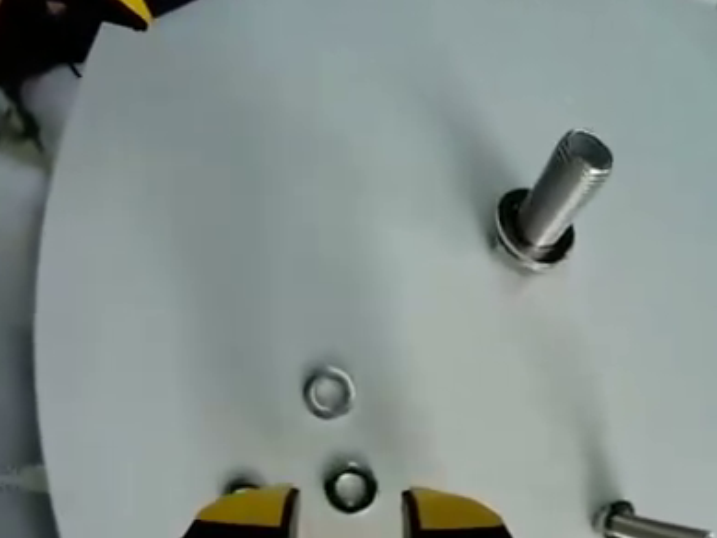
Would pushing the large bolt at (533, 220) to the right, as seen from the camera, move it toward the small washer at (329, 391)?
Answer:
No.
If things can only be pushed leftward in the camera's view, which of the large bolt at (533, 220) or the small washer at (329, 391) should be pushed to widen the gap between them?
Answer:
The small washer.
